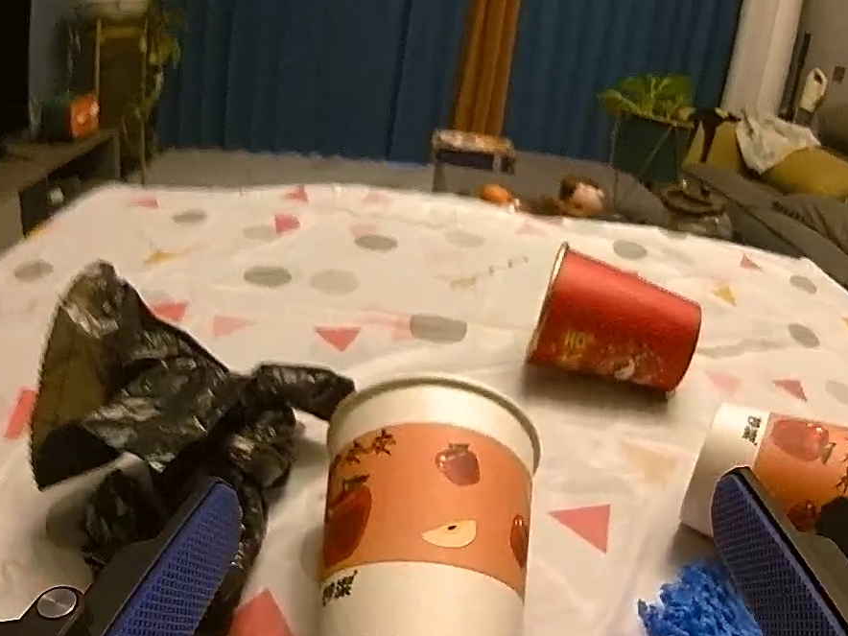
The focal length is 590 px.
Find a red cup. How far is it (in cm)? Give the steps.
Pixel: (603, 320)
Opposite edges: (604, 376), (634, 275)
Apparent size = √((634 − 604)² + (376 − 275)²) = 105 px
Actual size ≈ 5.4 cm
Distance from the camera = focal length × actual size / apparent size = 590 × 5.4 / 105 = 30.3 cm
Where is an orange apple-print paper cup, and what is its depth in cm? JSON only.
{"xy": [433, 459], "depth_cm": 15.1}
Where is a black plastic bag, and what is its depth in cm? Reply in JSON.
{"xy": [134, 386], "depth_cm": 15.2}
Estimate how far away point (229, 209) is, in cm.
45.5
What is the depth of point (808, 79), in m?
2.748
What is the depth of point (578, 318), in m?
0.281
